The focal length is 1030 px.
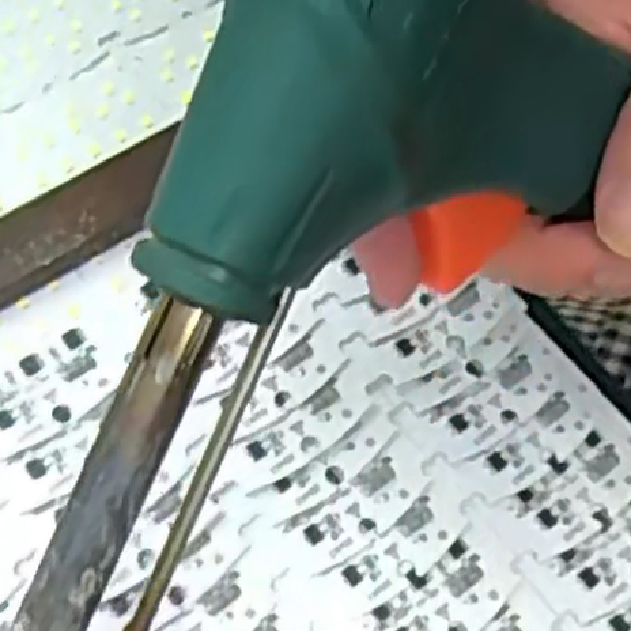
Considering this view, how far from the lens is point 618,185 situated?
0.21 meters

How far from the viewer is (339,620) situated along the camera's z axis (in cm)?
25.9

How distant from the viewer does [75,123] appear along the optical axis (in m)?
0.29

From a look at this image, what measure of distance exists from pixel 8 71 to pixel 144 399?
16.0 centimetres

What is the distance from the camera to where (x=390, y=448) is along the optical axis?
276 mm

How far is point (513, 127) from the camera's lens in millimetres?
196

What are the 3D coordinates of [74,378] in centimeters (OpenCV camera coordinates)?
(-6.2, 1.6, 26.1)

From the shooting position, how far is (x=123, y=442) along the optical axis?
17.8 cm

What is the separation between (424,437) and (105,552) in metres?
0.12

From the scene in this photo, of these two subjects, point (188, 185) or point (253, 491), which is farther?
point (253, 491)

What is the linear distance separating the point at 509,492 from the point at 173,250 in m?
0.14

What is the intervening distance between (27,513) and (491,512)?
0.12 metres

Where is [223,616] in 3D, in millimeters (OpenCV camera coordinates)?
(-23, 74, 254)

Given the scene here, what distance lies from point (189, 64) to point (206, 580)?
5.91 inches

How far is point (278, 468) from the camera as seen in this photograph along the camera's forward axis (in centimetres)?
26.5

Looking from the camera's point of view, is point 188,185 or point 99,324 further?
point 99,324

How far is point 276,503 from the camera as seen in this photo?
264 mm

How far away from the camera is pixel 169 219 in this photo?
167 millimetres

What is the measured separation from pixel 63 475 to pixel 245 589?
0.05m

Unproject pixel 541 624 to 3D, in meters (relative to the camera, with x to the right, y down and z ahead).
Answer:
(0.056, 0.078, 0.266)

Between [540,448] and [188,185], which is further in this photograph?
[540,448]
